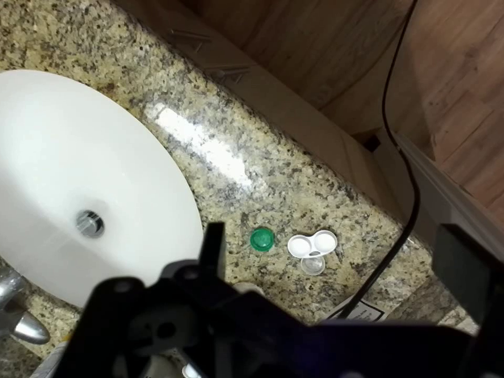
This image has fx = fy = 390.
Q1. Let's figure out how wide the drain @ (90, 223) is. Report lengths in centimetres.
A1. about 3.9 centimetres

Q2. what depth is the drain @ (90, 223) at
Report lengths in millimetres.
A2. about 545 millimetres

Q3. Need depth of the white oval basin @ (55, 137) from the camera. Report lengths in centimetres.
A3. about 51.9 centimetres

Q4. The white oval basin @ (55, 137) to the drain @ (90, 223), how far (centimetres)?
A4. about 12.6 centimetres

